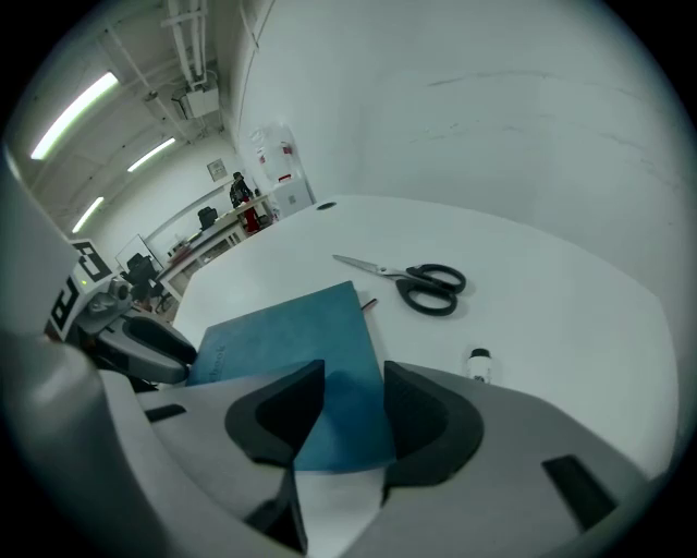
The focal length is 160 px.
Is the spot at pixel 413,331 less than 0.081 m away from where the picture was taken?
no
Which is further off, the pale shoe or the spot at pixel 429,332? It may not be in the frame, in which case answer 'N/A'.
N/A
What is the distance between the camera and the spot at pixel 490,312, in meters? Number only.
0.120
